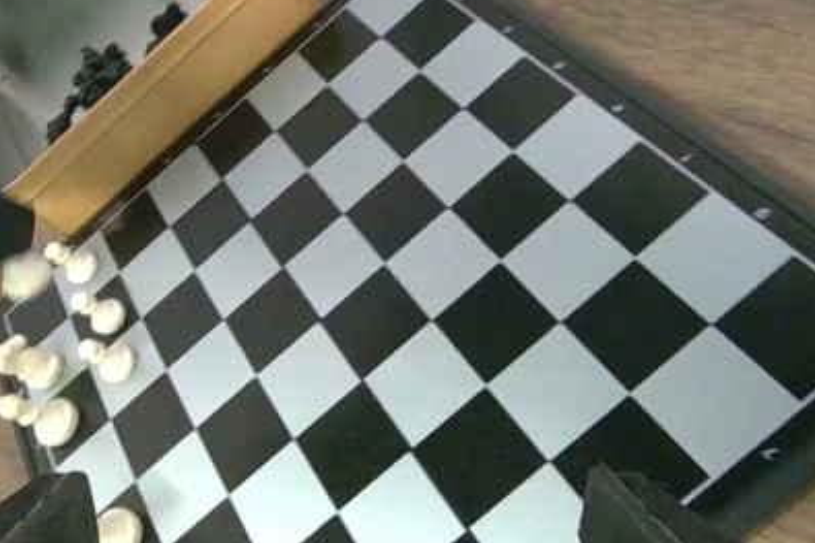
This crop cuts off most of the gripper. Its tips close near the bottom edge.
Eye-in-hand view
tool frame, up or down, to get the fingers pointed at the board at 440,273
down
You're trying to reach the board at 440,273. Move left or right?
right
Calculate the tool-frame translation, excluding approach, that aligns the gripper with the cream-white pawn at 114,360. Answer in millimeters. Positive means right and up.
-93, -121
